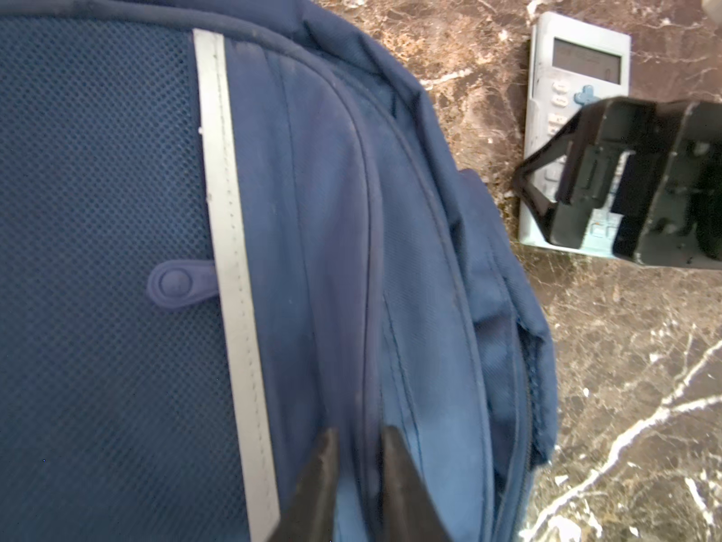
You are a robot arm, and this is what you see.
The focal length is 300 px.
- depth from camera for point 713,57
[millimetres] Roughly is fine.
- Approx. 276 mm
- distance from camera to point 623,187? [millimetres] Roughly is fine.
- Approx. 150 mm
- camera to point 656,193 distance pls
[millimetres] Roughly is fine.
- Approx. 134 mm
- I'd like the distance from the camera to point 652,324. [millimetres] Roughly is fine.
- Approx. 243 mm
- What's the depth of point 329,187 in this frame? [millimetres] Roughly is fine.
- Approx. 96 mm
